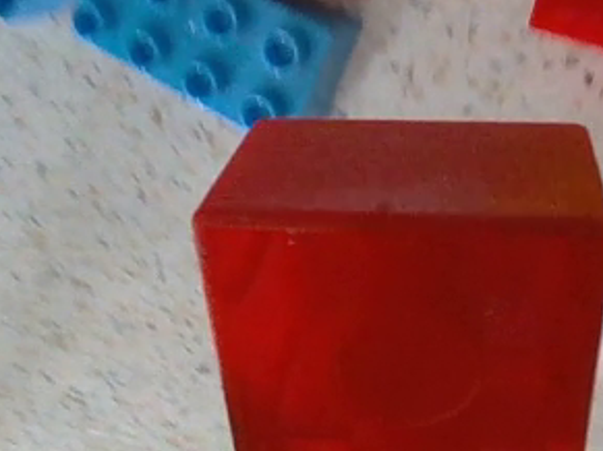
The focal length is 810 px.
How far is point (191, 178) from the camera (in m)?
0.22
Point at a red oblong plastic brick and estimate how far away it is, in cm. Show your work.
Pixel: (409, 272)
Opposite edges: (228, 405), (587, 405)
Size in pixels = 587 − 228 = 359 px
Real size ≈ 3.1 cm
Distance from the camera = focal length × real size ÷ size in pixels = 810 × 3.1 ÷ 359 = 7.0 cm
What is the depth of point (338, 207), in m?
0.06
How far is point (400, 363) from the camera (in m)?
0.07
